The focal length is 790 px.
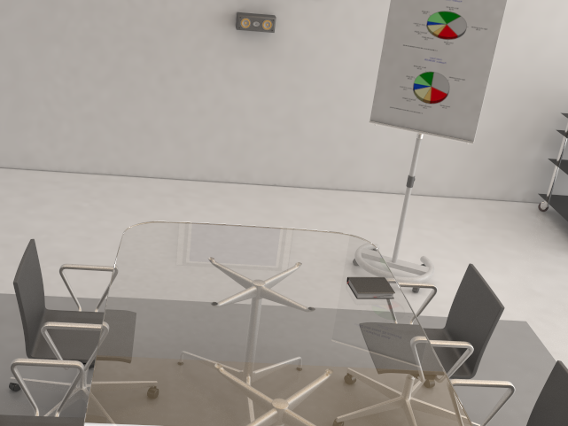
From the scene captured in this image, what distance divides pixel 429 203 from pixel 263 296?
363cm

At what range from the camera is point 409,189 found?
523cm

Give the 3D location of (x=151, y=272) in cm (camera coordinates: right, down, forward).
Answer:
(-61, 27, 359)

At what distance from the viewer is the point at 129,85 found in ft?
20.7

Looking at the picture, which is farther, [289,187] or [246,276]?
[289,187]

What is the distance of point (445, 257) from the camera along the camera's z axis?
5874 millimetres

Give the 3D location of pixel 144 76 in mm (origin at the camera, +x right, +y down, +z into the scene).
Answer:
(-1120, -1097, 6300)

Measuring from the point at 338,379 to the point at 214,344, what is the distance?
0.51m

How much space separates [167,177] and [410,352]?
3.85 metres

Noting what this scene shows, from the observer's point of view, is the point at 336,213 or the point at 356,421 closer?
the point at 356,421

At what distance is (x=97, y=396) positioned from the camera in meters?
2.70

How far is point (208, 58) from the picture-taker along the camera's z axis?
6.31m

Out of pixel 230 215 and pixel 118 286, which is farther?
pixel 230 215

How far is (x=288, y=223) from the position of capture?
610cm

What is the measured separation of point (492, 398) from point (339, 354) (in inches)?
58.9

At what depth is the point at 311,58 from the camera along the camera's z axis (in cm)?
641

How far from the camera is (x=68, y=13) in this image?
603 centimetres

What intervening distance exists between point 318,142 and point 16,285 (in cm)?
387

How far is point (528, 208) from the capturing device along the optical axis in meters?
7.02

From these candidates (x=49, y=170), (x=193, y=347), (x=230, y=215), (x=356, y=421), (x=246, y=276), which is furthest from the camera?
(x=49, y=170)

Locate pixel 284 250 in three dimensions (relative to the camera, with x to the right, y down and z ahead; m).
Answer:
(0.00, 0.19, 3.98)

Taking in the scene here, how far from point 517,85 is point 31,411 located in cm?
481

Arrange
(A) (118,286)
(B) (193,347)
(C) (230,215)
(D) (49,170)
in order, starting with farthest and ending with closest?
(D) (49,170)
(C) (230,215)
(A) (118,286)
(B) (193,347)
